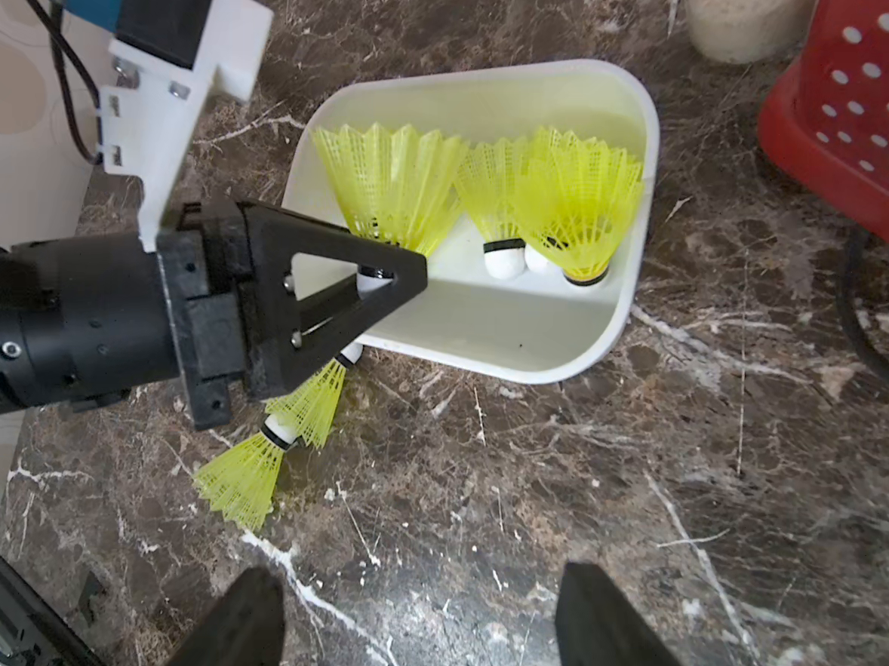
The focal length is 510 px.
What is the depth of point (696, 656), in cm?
25.0
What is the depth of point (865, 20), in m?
0.158
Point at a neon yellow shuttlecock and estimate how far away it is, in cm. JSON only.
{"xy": [581, 186], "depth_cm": 26.7}
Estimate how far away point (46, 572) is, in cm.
54.9
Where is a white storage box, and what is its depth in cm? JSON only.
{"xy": [530, 328], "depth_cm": 32.1}
